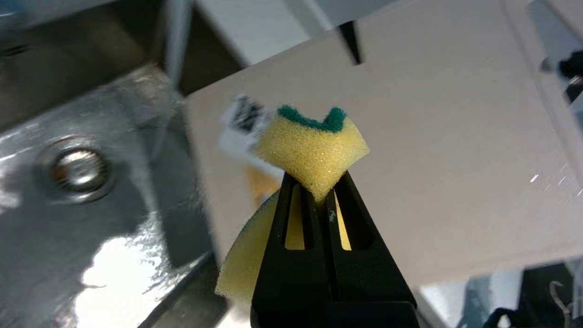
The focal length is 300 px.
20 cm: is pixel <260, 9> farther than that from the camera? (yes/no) Yes.
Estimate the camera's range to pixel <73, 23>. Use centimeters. About 36.7 cm.
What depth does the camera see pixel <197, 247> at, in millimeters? About 564 mm.
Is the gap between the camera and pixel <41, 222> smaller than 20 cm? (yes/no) No.
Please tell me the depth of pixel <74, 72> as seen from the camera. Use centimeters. About 45.1 cm.
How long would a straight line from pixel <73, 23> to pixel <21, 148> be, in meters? About 0.234 m.
